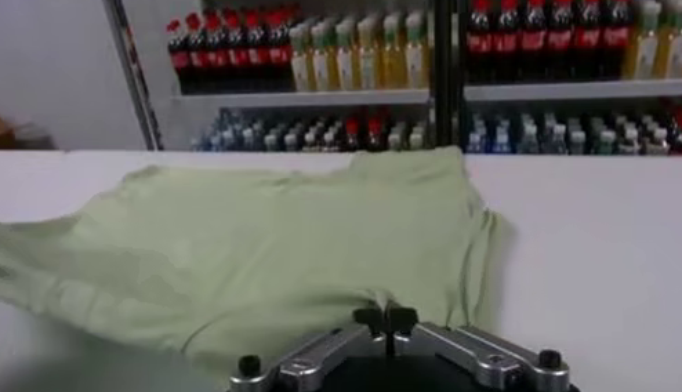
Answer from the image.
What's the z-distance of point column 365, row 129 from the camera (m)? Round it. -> Point column 365, row 129 is at a depth of 1.54 meters.
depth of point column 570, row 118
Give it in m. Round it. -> The depth of point column 570, row 118 is 1.41 meters.
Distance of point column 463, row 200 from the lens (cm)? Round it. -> Seen from the camera, point column 463, row 200 lies at a depth of 56 centimeters.
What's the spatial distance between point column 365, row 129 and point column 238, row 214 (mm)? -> Point column 365, row 129 and point column 238, row 214 sit about 992 millimeters from each other.
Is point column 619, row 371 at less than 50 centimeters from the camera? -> yes
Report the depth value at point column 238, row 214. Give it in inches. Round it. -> From where the picture was taken, point column 238, row 214 is about 24 inches away.
